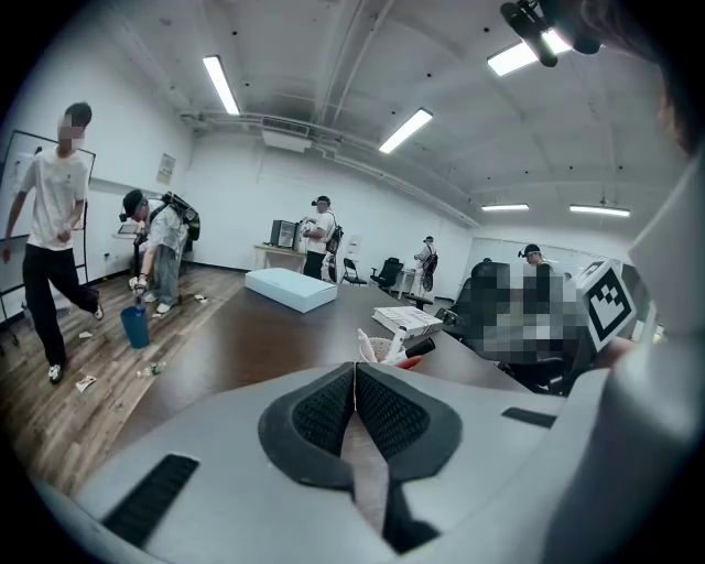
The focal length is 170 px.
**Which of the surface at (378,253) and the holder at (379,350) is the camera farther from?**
surface at (378,253)

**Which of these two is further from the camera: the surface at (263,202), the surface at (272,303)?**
surface at (263,202)

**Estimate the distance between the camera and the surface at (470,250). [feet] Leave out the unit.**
16.6

